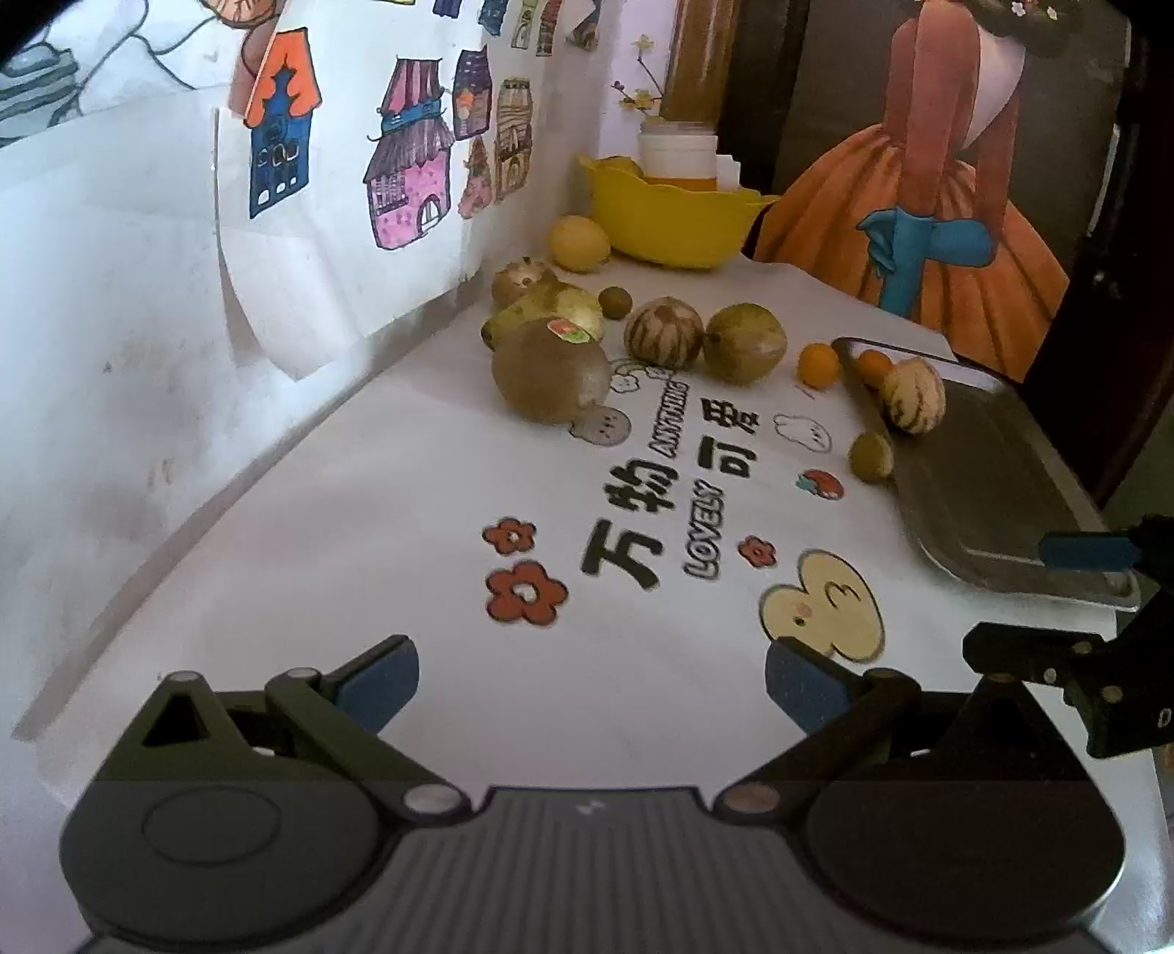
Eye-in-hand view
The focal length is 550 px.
Estimate the striped melon @ <662, 332>'s real width, not how big it looks in the image. Roughly is fine.

0.05 m

Depth reading at the metal tray @ <984, 485>? Roughly is fine.

0.31 m

If you measured from the camera, would the yellow bowl @ <658, 223> or the striped melon @ <662, 332> be closer?

the striped melon

